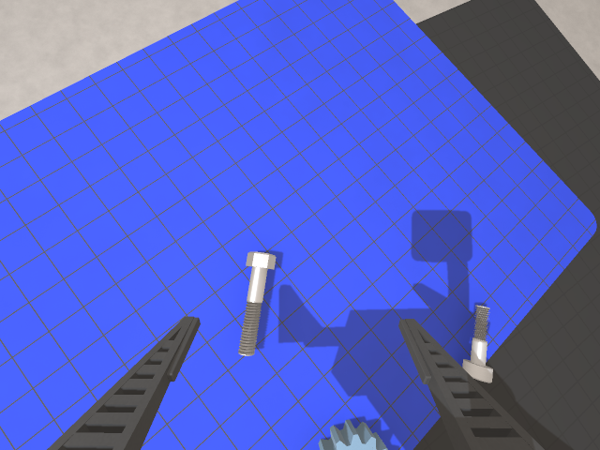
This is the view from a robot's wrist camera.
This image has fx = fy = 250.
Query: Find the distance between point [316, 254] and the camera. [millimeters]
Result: 206mm
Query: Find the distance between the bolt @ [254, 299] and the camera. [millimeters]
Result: 179mm
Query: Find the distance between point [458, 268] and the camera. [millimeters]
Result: 219mm
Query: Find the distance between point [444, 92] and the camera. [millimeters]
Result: 254mm
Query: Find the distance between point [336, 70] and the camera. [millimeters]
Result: 243mm
